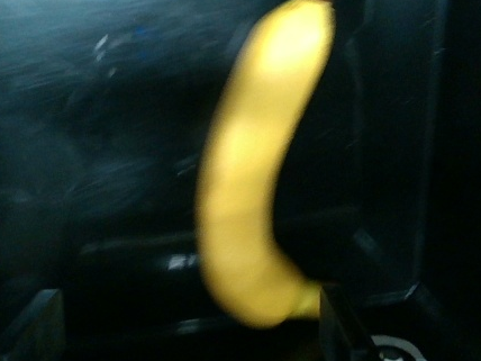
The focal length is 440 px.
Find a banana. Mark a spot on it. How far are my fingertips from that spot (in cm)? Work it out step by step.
Where the fingertips would meet: pixel (194, 297), depth ≈ 16.4 cm
Banana: pixel (252, 279), depth ≈ 23.4 cm
Ahead = object depth − fingertip depth = 23.4 − 16.4 = 7.0 cm
Right of the fingertips ≈ 2.7 cm
Down from the fingertips ≈ 1.6 cm
Distance = √(ahead² + right² + down²) = √(7.0² + 2.7² + 1.6²) = 7.7 cm
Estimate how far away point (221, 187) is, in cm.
21.6
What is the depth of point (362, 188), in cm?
26.9
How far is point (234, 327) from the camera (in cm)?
27.5
